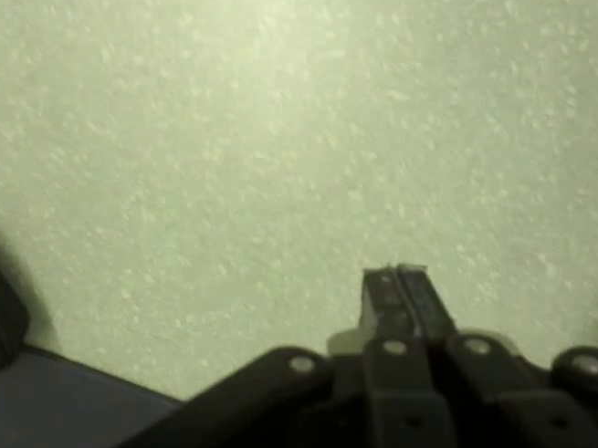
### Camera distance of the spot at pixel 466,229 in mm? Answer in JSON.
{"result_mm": 352}

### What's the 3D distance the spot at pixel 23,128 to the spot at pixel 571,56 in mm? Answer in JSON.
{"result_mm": 300}

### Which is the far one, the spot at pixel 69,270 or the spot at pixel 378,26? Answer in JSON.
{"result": "spot at pixel 69,270"}

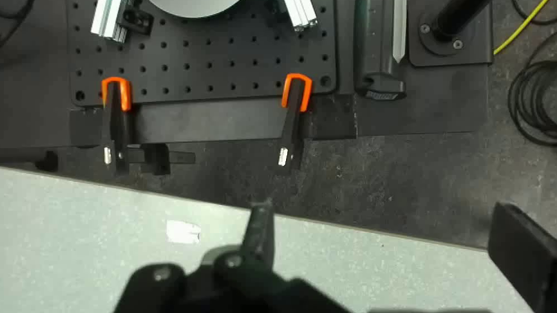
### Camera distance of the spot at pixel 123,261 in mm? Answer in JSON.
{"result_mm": 502}

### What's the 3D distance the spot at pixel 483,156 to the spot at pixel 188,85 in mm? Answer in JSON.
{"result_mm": 1061}

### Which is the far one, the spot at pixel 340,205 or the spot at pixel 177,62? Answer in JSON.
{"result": "spot at pixel 340,205"}

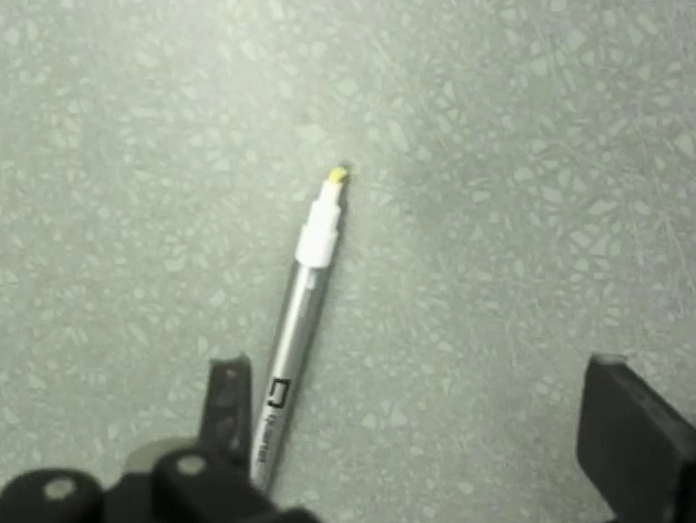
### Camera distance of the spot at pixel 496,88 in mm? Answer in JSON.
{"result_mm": 227}

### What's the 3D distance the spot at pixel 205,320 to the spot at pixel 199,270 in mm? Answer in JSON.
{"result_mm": 18}

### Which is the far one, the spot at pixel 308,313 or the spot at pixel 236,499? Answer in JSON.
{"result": "spot at pixel 308,313"}

